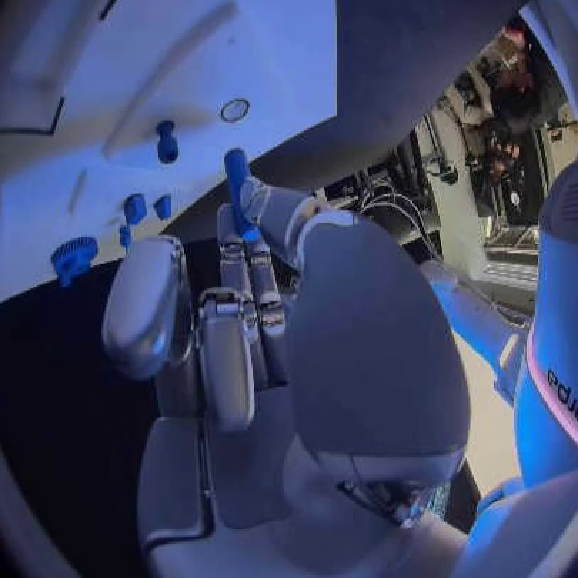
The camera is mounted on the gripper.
Input: the depth at the spot at pixel (196, 80)?
Output: From the lens, the spot at pixel (196, 80) is about 7.2 centimetres away.
Input: Report the depth value at the spot at pixel (223, 109).
Output: The camera's distance to the spot at pixel (223, 109) comes out to 10.4 centimetres.
Input: Is it the spot at pixel (291, 112) or the spot at pixel (287, 97) that's farther from the camera?
Output: Comparing the spot at pixel (287, 97) and the spot at pixel (291, 112), the more distant object is the spot at pixel (291, 112).
Input: Who's farther from the camera here, the spot at pixel (330, 77) or the spot at pixel (357, 86)?
Output: When the spot at pixel (330, 77) and the spot at pixel (357, 86) are compared by camera distance, the farther is the spot at pixel (357, 86).
